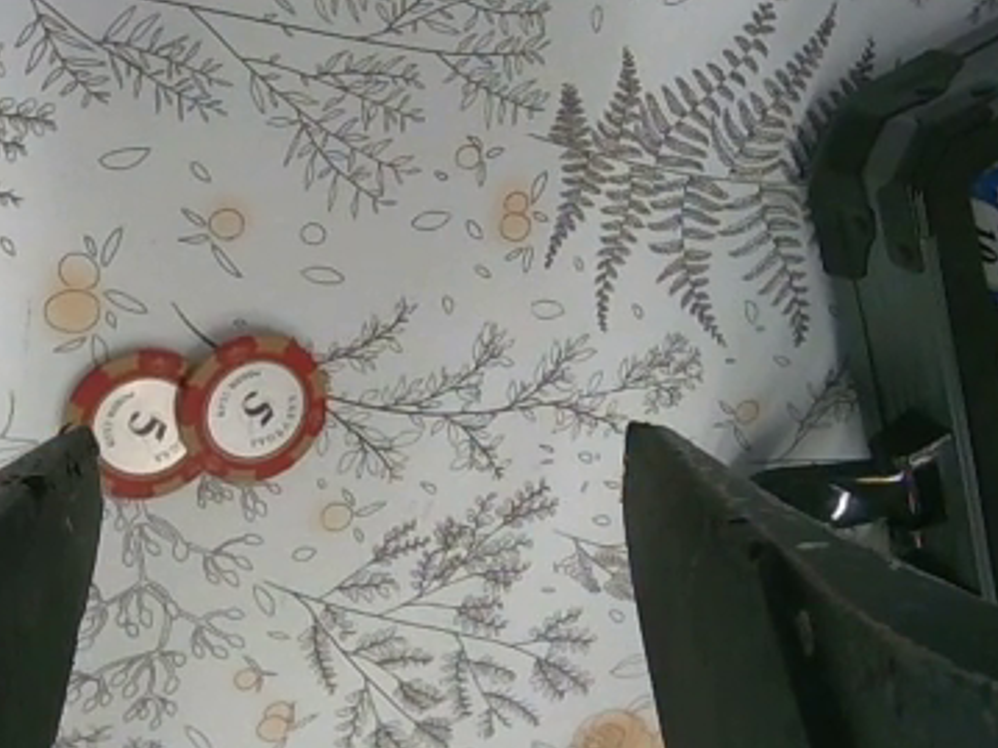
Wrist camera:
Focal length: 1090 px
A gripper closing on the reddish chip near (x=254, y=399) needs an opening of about 4 centimeters.
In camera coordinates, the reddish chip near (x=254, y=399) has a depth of 28 centimeters.
